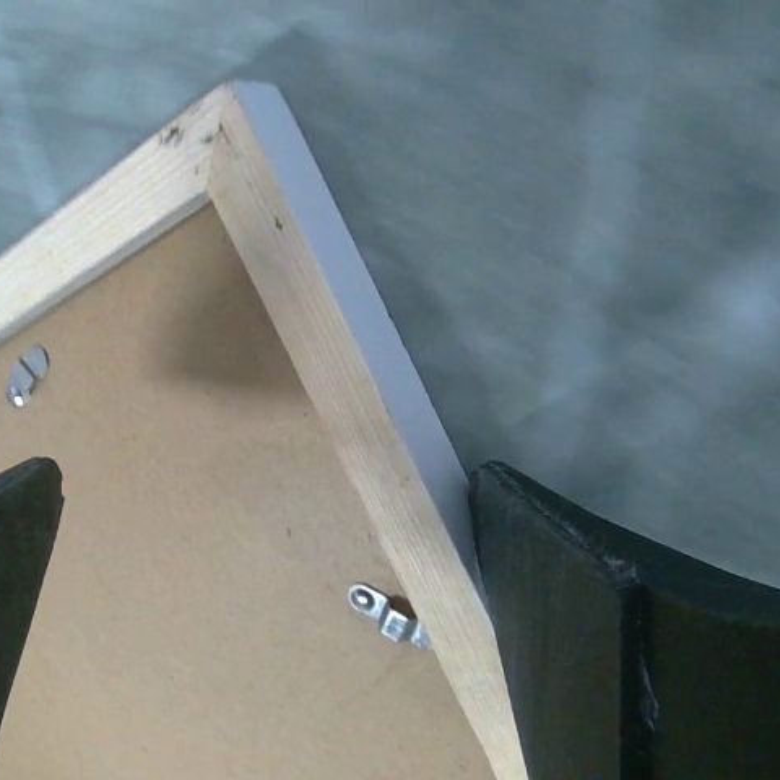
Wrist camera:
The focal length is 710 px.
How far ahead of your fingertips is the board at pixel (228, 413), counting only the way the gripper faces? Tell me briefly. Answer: Close to 0.021 meters.
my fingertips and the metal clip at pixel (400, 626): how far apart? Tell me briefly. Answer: I estimate 0.049 meters.
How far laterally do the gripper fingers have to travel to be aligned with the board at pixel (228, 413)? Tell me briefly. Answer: Looks like 0.009 meters to the left.
